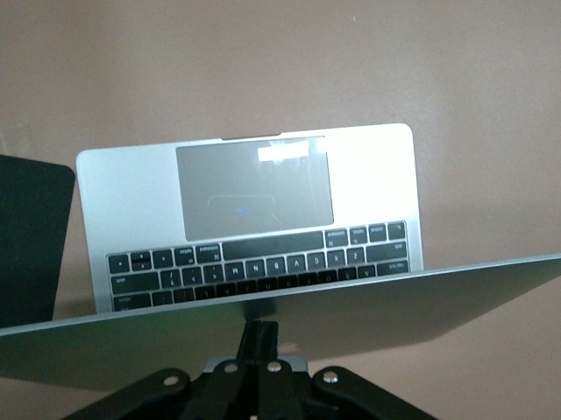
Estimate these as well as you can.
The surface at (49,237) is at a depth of 29 centimetres.
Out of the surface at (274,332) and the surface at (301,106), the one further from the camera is the surface at (301,106).
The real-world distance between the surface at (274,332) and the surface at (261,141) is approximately 20 centimetres.
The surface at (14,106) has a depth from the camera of 29 centimetres.
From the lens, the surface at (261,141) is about 31 centimetres away.
